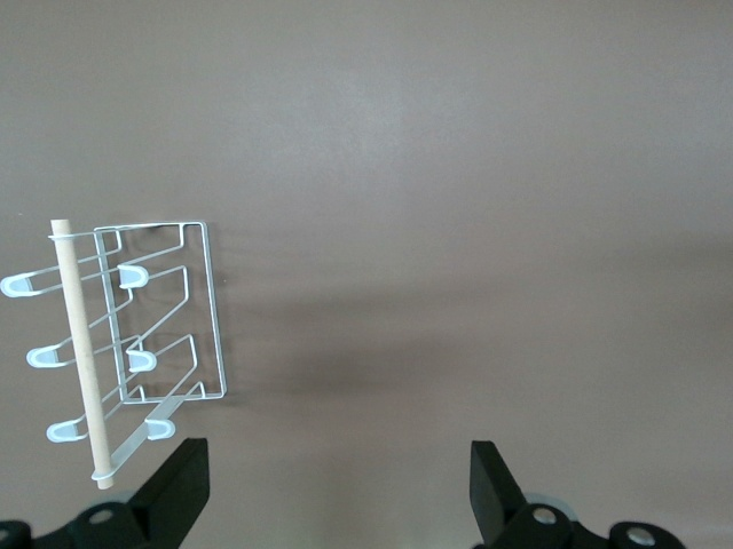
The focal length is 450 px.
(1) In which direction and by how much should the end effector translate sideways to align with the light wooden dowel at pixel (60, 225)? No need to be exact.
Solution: About 10 in to the left, I think.
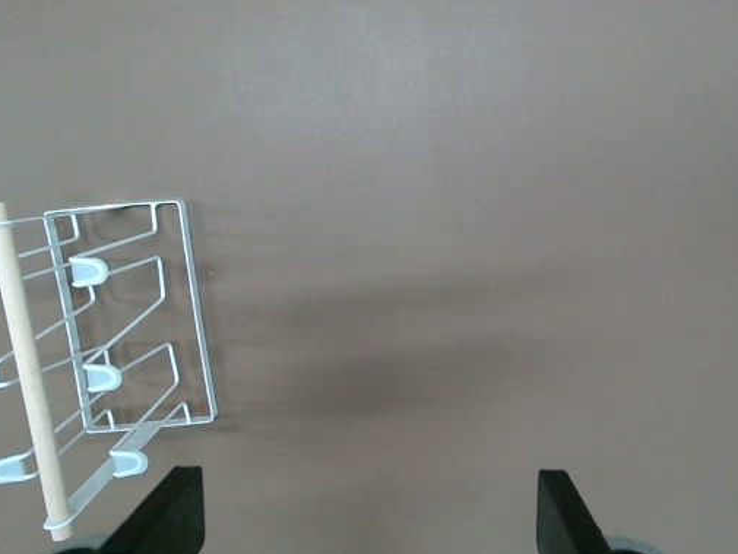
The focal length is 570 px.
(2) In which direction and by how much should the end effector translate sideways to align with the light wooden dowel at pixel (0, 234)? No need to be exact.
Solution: About 10 in to the left, I think.
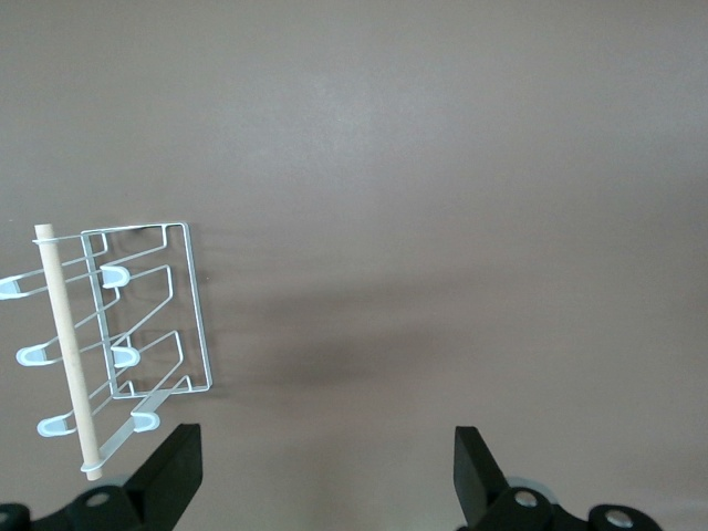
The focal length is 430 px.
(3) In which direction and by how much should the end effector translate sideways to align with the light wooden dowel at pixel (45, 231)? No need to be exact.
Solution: About 10 in to the left, I think.
